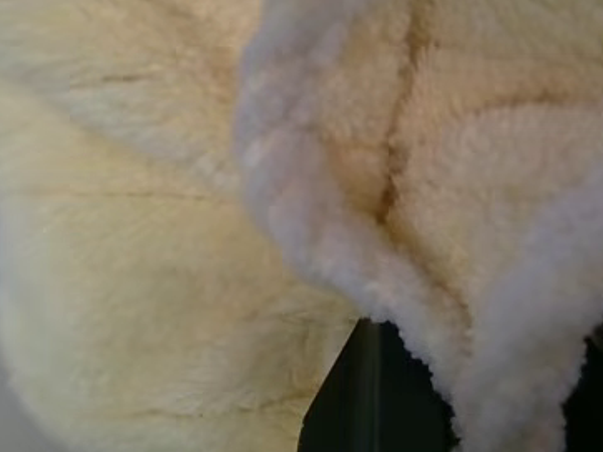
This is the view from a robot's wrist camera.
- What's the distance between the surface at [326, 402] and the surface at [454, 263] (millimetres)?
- 20 mm
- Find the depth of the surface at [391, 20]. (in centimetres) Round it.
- 8 cm
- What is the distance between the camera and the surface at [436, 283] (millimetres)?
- 68 mm
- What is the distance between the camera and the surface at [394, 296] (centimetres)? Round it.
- 7 cm
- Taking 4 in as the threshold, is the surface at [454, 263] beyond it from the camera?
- no
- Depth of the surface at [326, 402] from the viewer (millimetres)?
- 67 mm
